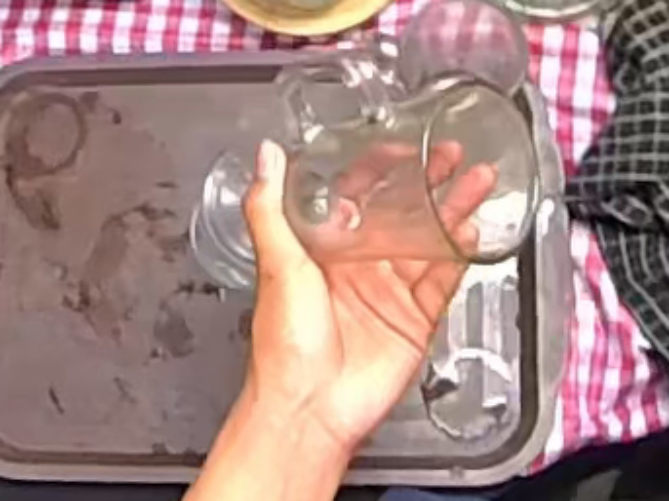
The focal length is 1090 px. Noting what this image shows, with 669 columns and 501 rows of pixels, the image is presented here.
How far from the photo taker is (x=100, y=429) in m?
0.761

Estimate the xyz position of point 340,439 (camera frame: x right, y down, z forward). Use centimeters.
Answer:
(0.2, 8.4, 48.1)

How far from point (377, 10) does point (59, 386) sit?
353 mm

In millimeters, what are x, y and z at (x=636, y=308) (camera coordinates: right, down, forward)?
(202, 40, 740)

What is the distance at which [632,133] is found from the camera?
724 millimetres

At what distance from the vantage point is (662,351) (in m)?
0.724

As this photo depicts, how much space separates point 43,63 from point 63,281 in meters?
0.167

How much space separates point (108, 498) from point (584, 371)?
346 mm

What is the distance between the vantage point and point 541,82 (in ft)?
2.569

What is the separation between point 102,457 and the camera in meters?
0.759

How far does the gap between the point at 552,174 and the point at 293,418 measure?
34.9 centimetres

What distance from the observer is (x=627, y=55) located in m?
0.730

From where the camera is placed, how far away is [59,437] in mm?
759

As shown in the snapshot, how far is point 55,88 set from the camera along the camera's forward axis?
0.811 meters

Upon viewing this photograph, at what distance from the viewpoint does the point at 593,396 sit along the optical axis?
754 millimetres

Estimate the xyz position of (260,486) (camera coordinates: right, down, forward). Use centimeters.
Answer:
(-3.2, 10.3, 46.8)
